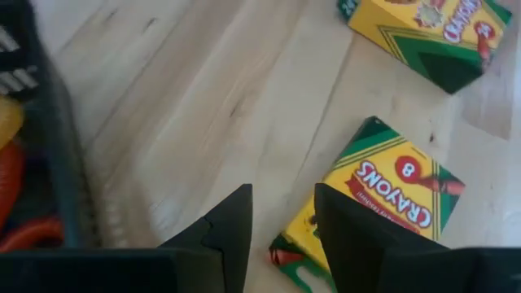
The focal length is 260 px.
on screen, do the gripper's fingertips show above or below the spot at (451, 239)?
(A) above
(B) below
A

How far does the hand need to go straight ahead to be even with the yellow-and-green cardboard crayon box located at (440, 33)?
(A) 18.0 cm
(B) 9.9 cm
B

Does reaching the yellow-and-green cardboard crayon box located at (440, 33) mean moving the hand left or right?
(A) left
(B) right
B

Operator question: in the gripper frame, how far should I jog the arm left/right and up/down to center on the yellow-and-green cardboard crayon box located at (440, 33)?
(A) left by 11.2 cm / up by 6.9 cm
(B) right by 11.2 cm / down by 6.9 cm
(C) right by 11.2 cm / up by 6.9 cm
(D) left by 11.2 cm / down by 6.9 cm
C

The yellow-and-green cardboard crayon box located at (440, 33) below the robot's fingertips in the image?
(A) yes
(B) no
B

